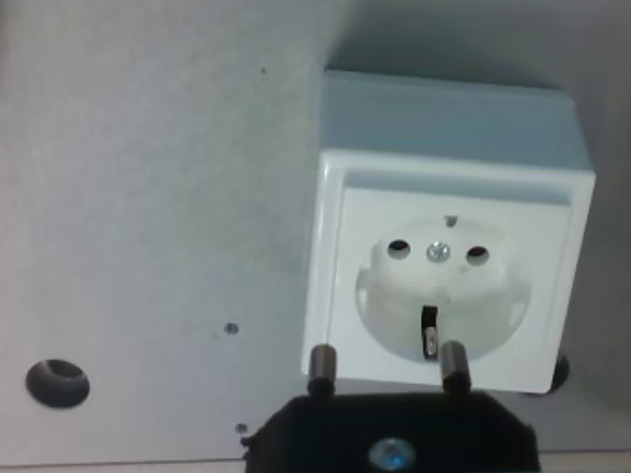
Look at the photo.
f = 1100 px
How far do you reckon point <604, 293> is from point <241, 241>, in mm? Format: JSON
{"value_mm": 102}

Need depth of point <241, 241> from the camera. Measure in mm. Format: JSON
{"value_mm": 300}

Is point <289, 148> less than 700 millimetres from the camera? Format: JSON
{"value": true}

